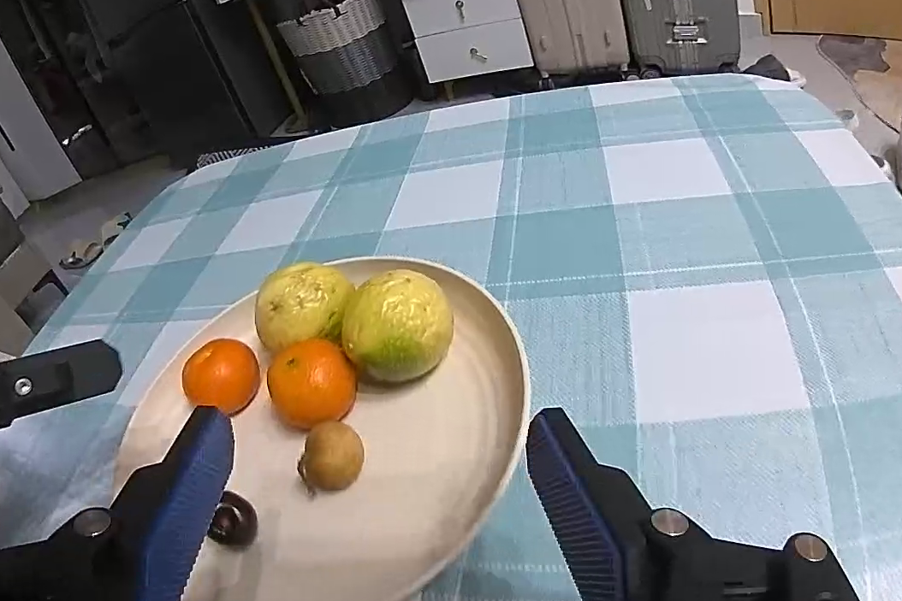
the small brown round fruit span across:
2.4 cm
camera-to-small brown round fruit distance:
19.6 cm
